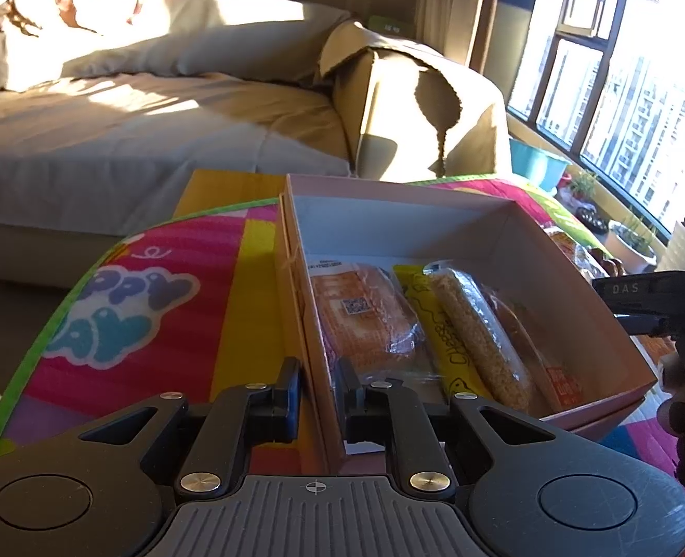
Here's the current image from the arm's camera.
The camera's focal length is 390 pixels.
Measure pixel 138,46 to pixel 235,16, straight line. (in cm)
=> 32.2 centimeters
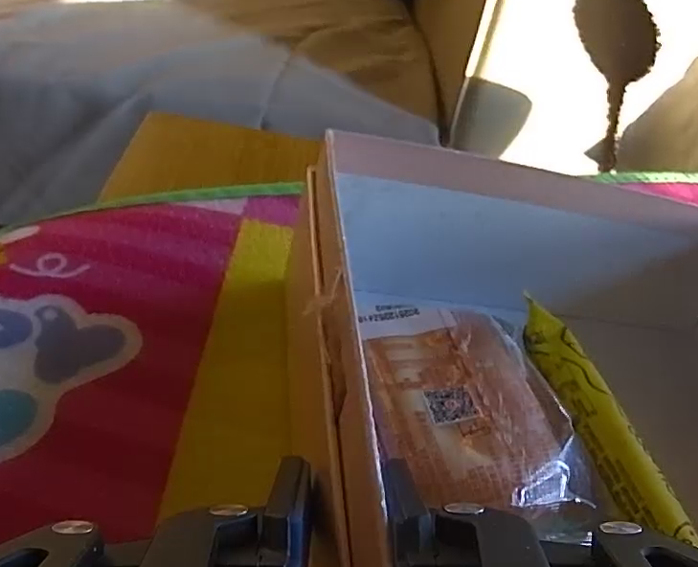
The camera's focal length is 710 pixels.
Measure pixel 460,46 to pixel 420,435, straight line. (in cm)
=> 57.6 centimeters
